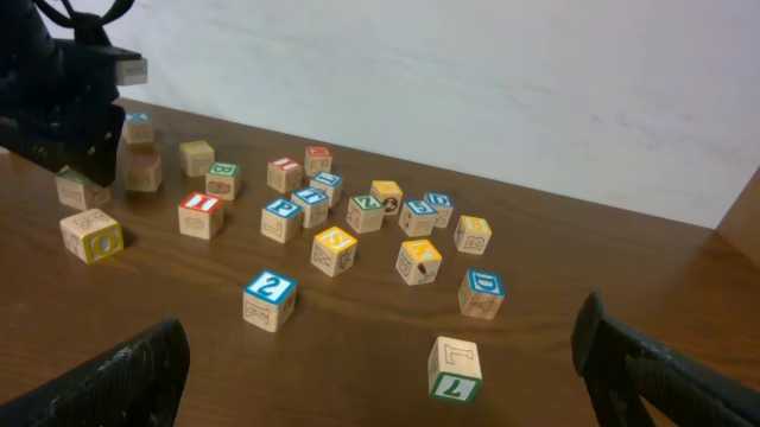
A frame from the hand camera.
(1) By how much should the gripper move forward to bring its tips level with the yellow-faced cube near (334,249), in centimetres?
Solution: about 23 cm
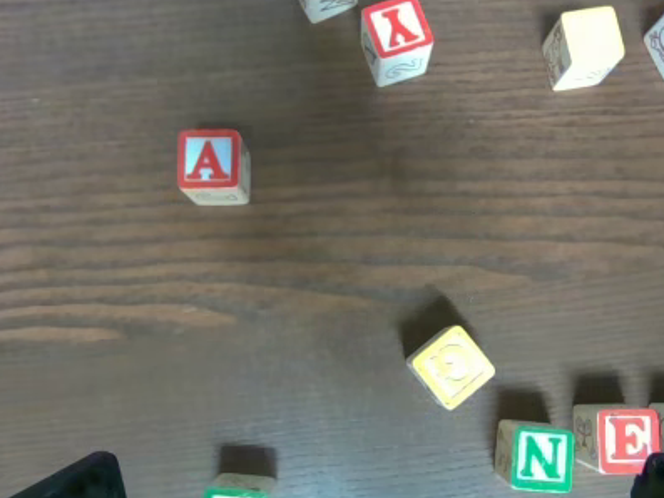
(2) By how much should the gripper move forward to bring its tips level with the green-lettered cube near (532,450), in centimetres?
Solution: about 13 cm
